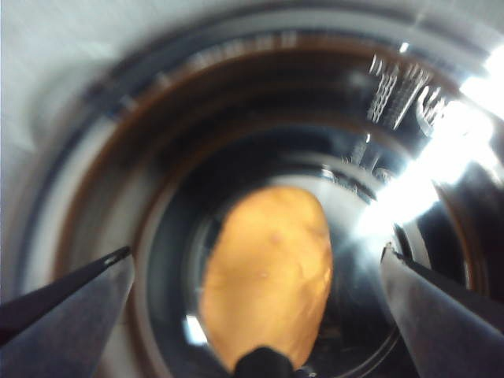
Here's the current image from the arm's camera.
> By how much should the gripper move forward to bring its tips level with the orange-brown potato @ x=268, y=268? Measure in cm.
1.1 centimetres in the pointing direction.
